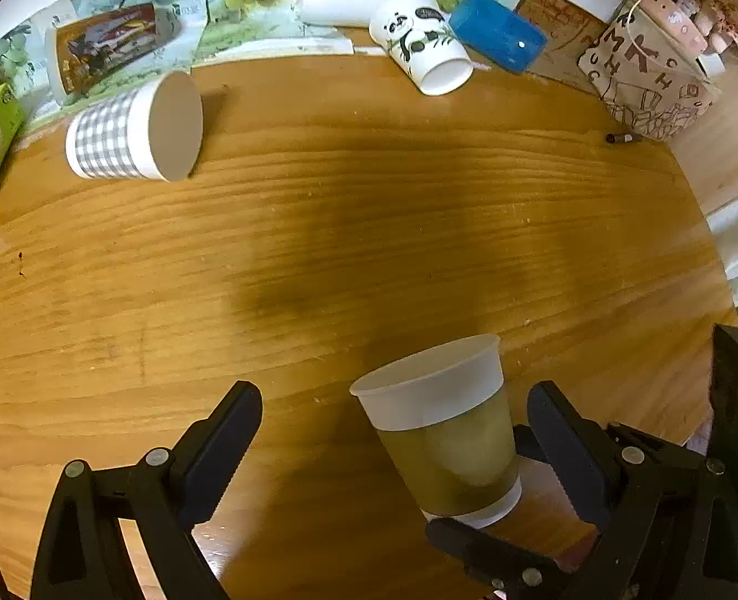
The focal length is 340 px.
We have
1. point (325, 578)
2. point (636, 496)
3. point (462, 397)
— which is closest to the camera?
point (636, 496)

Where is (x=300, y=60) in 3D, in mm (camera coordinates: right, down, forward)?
(-65, -211, 242)

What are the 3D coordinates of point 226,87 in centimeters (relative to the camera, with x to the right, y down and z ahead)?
(-12.0, -17.2, 22.0)

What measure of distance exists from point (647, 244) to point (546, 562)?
34.3 centimetres

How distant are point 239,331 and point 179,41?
12.12 inches

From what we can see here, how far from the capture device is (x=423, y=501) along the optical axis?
13.0cm

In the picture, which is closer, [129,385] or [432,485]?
[432,485]

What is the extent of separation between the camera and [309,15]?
238 mm

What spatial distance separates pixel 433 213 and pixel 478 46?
0.824ft

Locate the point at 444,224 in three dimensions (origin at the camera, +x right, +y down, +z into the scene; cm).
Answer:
(5.0, -5.0, 21.9)

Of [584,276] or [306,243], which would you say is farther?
[584,276]

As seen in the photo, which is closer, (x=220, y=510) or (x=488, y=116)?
(x=220, y=510)

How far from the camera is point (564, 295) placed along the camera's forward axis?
22.4cm

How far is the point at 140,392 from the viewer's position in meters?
0.154

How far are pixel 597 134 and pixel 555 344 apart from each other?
0.293 meters

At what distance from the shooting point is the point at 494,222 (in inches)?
9.01

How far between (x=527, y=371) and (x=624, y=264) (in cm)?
16.5

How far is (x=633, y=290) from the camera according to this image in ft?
0.808

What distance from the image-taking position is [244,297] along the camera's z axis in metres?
0.181

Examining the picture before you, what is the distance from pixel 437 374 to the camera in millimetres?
118

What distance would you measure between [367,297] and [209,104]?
19.7cm

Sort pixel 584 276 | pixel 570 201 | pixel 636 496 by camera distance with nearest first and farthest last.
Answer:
pixel 636 496
pixel 584 276
pixel 570 201

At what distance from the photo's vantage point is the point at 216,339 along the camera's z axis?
17.2cm
